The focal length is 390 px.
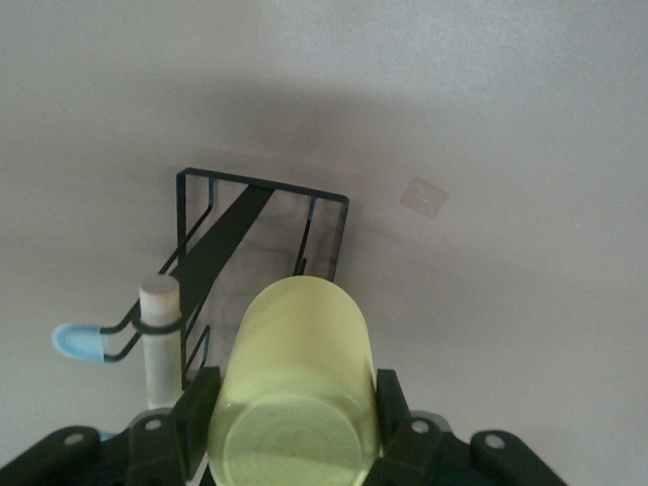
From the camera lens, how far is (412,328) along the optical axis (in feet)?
1.12

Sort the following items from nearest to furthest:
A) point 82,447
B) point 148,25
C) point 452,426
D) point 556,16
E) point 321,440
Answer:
point 82,447
point 321,440
point 556,16
point 148,25
point 452,426

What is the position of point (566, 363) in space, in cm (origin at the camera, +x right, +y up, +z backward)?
(21.1, -10.5, -34.2)

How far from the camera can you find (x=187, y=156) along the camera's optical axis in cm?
29.7

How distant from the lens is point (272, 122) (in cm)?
28.0

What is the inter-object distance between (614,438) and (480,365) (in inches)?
6.25

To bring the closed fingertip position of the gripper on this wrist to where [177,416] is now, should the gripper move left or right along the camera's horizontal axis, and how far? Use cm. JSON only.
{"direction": "left", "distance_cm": 3.5}

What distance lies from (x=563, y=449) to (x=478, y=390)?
0.12 meters

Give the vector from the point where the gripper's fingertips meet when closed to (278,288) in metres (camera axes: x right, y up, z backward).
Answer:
(-0.013, 0.038, -0.030)

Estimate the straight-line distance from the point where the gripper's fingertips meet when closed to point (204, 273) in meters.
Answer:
0.07

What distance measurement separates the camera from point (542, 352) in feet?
1.11

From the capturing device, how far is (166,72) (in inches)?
10.73

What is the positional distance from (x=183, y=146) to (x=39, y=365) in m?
0.31

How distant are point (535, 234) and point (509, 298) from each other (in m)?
0.06

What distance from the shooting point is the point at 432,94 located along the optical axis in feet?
0.85

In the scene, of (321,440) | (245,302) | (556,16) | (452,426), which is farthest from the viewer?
(452,426)

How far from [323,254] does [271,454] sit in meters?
0.20

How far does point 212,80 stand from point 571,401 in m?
0.41

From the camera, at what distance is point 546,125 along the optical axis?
0.26 metres

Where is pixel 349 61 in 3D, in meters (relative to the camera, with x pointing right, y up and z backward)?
(0.015, 0.121, -0.258)

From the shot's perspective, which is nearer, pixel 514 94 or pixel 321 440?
pixel 321 440

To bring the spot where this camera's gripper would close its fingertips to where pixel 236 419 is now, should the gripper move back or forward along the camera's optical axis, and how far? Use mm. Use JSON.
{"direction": "back", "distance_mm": 41}

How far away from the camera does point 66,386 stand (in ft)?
1.39

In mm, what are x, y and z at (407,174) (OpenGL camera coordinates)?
(59, 51, -285)

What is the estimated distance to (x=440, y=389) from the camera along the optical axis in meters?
0.37

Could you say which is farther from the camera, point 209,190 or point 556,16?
point 209,190

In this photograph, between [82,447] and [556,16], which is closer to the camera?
[82,447]
